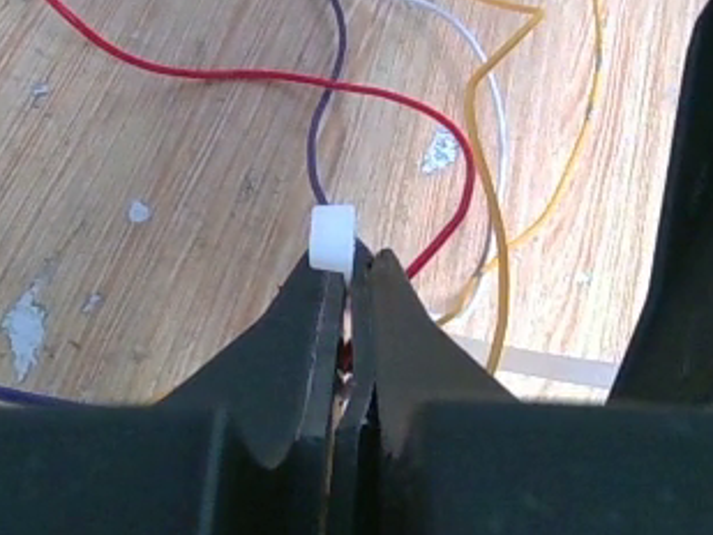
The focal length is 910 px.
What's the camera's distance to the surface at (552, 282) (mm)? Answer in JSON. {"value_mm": 246}
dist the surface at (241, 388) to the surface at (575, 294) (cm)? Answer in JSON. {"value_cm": 17.6}
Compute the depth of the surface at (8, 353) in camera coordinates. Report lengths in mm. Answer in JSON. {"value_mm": 177}
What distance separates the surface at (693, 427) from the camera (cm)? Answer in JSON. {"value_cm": 3.5}
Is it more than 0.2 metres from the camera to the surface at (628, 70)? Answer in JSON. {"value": true}
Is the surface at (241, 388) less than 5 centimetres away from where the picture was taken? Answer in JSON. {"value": false}
